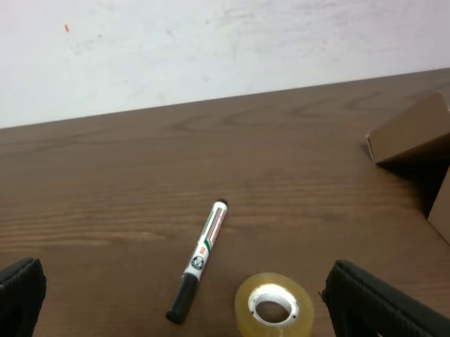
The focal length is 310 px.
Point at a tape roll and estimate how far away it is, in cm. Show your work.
Position in the image: (268, 286)
Opposite edges: (234, 304), (312, 304)
Size in pixels = 312 - 234 = 78 px
True size ≈ 5.5 cm
Depth = focal length · true size / size in pixels = 310 · 5.5 / 78 = 21.9 cm
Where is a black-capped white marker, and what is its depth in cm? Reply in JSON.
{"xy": [191, 276], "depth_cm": 25.8}
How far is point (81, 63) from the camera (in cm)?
56.0
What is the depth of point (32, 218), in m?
0.377
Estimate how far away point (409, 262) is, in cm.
25.3
